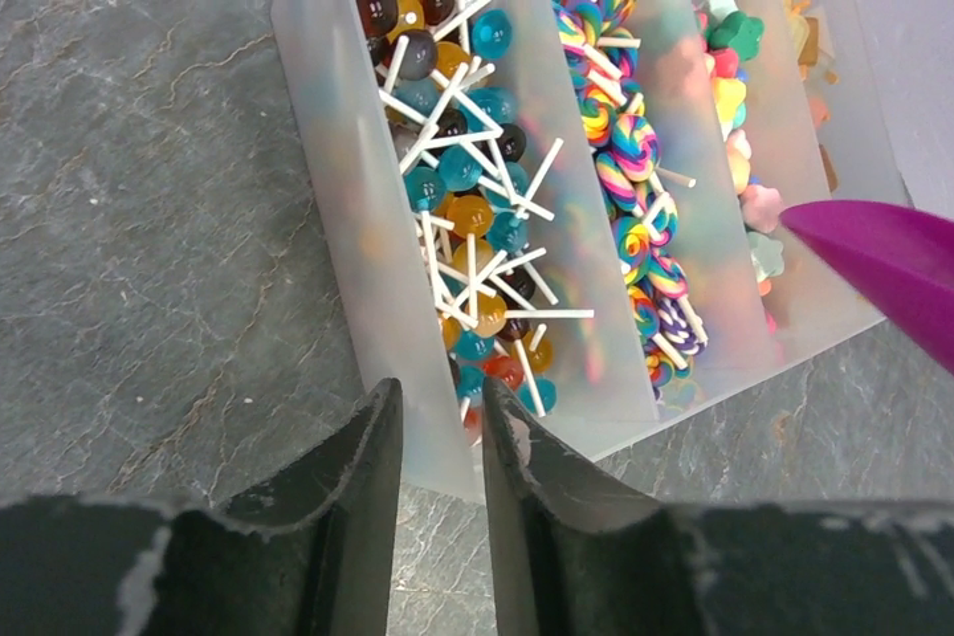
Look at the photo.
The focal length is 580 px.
Of the translucent divided tray at (608, 414) and the magenta plastic scoop, the one closer to the gripper's fingertips is the translucent divided tray.
